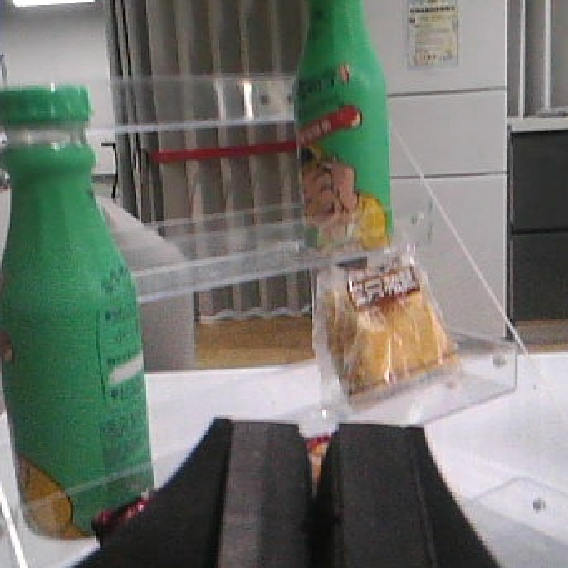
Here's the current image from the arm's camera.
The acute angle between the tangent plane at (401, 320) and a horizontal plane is 77 degrees.
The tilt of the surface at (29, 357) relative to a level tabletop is 89 degrees.
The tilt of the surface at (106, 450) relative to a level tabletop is 88 degrees.
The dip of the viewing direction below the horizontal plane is 12 degrees.
